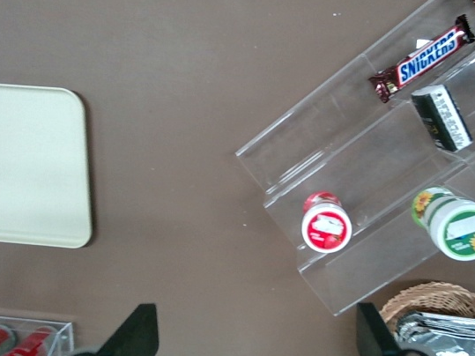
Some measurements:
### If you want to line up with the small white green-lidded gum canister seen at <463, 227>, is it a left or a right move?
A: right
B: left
A

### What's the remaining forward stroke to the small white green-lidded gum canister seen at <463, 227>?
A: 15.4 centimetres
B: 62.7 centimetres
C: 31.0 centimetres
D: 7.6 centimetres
A

